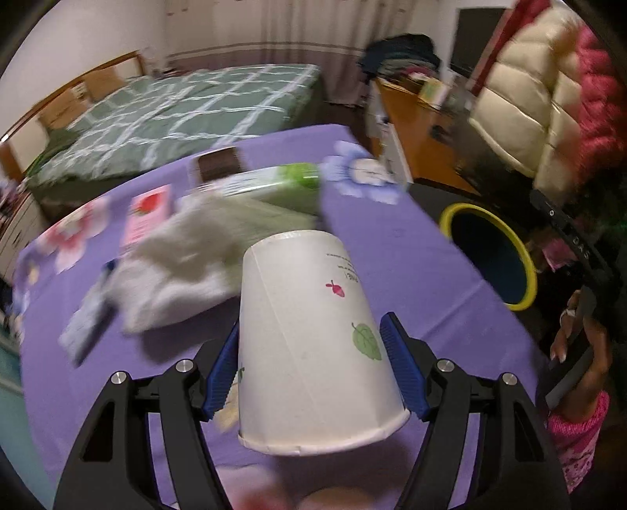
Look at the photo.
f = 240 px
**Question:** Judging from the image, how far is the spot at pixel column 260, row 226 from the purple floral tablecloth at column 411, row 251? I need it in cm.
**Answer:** Just about 16.9 cm.

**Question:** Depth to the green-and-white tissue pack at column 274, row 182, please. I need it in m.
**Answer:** It's about 0.224 m away.

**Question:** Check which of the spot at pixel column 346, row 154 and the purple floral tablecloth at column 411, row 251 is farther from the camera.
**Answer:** Looks like the spot at pixel column 346, row 154.

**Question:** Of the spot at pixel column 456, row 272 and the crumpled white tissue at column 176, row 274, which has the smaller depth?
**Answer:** Pretty sure it's the crumpled white tissue at column 176, row 274.

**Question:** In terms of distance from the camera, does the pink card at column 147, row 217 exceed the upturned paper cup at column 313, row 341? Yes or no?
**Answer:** Yes

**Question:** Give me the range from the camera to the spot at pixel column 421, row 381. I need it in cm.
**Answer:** The camera is 6.4 cm from the spot at pixel column 421, row 381.

